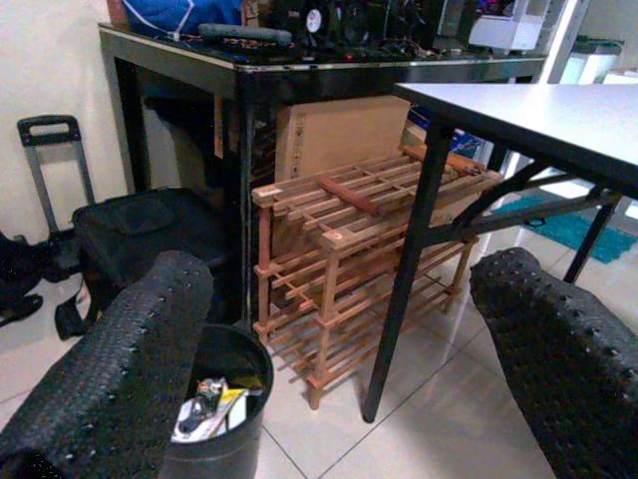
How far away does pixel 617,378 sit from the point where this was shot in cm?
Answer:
6.1cm
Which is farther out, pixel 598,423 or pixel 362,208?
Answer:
pixel 362,208
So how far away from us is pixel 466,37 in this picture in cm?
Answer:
117.5cm
